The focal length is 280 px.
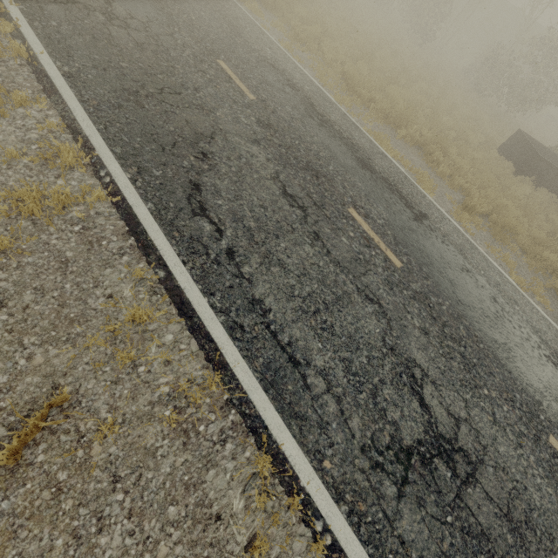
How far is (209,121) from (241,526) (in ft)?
19.8

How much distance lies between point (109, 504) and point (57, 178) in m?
3.81

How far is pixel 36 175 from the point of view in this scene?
11.8 ft

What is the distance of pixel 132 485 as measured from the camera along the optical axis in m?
2.43

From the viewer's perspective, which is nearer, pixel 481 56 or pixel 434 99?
pixel 434 99

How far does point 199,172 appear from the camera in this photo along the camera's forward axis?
4.52 meters

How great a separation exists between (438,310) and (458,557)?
10.8ft

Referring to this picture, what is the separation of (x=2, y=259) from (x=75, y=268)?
637 millimetres

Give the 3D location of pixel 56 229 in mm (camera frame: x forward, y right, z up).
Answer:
(3340, -2667, 590)

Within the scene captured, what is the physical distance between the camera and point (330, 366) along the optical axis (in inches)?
141

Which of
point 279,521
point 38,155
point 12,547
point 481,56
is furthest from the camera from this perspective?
point 481,56

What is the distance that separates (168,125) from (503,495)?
7.33 meters

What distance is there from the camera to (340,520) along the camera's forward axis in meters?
2.77

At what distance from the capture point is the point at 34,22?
4949 mm

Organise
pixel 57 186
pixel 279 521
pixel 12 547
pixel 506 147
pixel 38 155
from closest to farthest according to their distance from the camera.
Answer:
pixel 12 547 < pixel 279 521 < pixel 57 186 < pixel 38 155 < pixel 506 147

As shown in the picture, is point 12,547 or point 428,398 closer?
point 12,547

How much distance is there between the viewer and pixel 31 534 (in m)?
2.08

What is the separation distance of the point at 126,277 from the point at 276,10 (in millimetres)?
14483

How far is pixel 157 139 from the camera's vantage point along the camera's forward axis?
14.9 ft

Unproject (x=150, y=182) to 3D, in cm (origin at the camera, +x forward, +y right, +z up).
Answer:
(406, -187, 140)

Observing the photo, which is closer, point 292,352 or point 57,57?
point 292,352

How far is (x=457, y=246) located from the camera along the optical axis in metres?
6.75

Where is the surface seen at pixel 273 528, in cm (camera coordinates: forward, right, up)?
(264, -5, -237)
